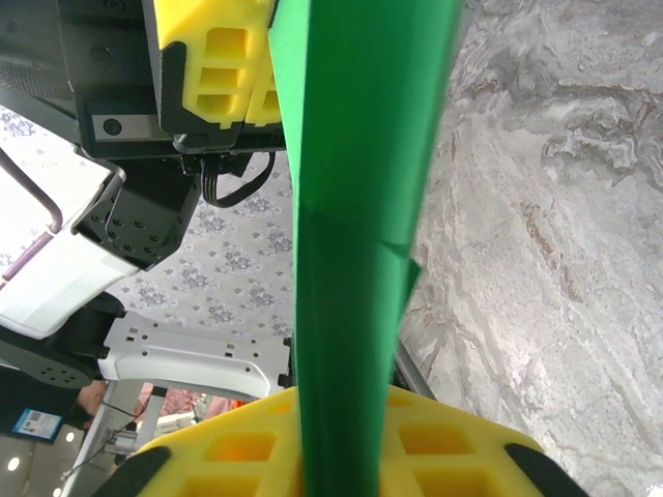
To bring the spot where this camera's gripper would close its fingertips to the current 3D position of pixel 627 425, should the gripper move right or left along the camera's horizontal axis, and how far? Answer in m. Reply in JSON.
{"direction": "right", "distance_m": 0.176}

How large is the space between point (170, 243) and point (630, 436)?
309mm

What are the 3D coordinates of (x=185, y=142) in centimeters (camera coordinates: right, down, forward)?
(-4.9, -3.5, 13.3)

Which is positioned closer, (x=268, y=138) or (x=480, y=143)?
(x=268, y=138)

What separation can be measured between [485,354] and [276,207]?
460 millimetres

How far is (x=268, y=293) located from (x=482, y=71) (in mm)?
521

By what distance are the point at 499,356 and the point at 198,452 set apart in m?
0.35

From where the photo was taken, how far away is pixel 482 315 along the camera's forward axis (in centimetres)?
39.9

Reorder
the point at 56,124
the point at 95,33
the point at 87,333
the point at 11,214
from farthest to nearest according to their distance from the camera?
the point at 11,214 → the point at 87,333 → the point at 56,124 → the point at 95,33

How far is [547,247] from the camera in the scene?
342 millimetres

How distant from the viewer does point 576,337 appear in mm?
291

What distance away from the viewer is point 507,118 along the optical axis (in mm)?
454

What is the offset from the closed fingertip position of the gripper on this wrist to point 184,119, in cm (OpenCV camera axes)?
(-4.6, -7.5, 2.8)

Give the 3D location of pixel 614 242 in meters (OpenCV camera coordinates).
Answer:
(0.199, -0.004, 0.283)

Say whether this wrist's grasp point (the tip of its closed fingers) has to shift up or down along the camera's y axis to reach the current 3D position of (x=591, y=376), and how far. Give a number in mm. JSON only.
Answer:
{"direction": "down", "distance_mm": 51}

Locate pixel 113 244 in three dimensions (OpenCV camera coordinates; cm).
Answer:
(-15.0, -0.3, 27.4)

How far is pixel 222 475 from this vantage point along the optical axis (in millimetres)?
58

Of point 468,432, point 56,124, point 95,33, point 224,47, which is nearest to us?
point 468,432

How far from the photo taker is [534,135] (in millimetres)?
402

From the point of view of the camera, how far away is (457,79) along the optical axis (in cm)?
61.2

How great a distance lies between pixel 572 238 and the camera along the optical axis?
319 millimetres

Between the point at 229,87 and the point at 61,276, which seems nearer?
the point at 229,87

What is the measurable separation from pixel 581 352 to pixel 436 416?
0.27 meters

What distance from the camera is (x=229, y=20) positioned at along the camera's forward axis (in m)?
0.09

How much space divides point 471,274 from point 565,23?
0.27 m

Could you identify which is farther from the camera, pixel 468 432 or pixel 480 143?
pixel 480 143

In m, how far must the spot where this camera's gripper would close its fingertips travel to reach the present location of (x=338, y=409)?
0.04
